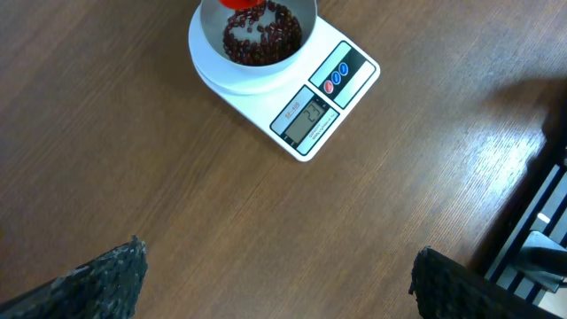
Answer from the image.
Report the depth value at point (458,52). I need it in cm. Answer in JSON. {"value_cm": 36.5}
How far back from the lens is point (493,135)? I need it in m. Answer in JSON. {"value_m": 0.348}
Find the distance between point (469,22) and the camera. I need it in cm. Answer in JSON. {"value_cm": 37.0}
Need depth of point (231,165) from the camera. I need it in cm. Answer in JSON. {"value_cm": 35.5}
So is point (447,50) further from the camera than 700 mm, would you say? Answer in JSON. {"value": false}
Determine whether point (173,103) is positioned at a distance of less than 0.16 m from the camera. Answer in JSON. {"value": false}
